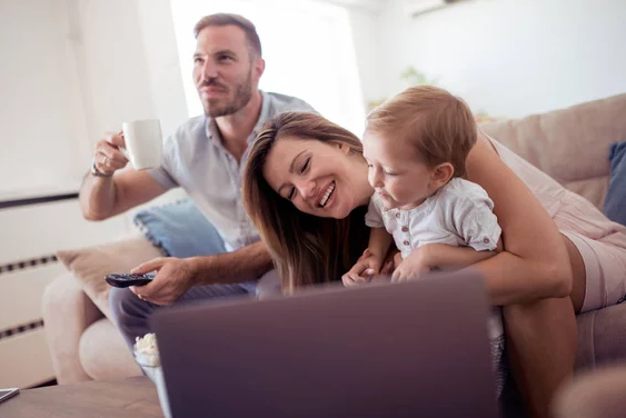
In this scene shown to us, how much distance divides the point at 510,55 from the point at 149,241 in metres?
4.05

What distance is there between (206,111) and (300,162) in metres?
0.70

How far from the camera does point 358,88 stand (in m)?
5.45

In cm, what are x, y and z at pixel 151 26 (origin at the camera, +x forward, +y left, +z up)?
(320, 85, 96)

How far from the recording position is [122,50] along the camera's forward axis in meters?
3.21

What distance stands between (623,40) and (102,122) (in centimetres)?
395

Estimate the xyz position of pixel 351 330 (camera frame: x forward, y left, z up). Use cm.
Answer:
(54, -3, -11)

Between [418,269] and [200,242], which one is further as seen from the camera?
[200,242]

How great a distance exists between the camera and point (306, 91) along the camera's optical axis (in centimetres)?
494

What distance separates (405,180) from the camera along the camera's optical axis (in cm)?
108

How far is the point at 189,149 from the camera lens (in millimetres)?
2008

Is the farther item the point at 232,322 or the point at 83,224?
the point at 83,224

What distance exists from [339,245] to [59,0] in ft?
8.85

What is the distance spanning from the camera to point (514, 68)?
5.27m

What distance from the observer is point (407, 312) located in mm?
533

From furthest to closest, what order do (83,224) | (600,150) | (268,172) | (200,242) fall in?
(83,224)
(200,242)
(600,150)
(268,172)

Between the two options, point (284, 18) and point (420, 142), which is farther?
point (284, 18)

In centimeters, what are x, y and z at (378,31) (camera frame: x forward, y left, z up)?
(589, -63, 170)

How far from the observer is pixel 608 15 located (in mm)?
4822

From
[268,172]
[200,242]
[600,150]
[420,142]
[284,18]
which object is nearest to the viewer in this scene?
[420,142]

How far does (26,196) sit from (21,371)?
790 millimetres

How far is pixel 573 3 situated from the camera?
495cm

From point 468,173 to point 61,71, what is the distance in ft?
9.43
